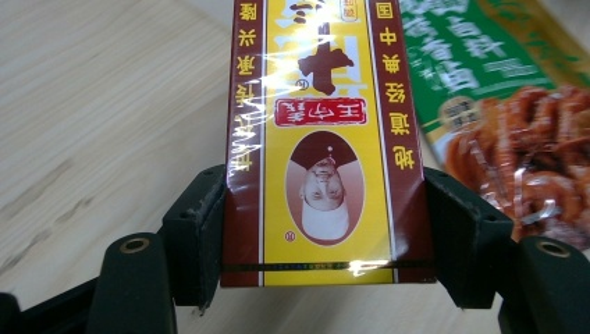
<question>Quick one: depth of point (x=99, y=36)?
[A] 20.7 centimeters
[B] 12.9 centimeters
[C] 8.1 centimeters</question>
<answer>A</answer>
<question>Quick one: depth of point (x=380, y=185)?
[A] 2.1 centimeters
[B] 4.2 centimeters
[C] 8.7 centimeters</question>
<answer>C</answer>
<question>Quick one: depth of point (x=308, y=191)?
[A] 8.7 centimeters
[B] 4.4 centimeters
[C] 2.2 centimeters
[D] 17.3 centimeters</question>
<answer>A</answer>
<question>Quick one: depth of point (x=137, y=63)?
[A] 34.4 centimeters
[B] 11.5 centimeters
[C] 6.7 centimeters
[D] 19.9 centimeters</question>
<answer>D</answer>
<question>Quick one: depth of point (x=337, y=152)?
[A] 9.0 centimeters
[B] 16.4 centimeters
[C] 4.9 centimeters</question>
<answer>A</answer>
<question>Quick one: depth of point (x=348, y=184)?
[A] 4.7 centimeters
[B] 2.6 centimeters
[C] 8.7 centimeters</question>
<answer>C</answer>
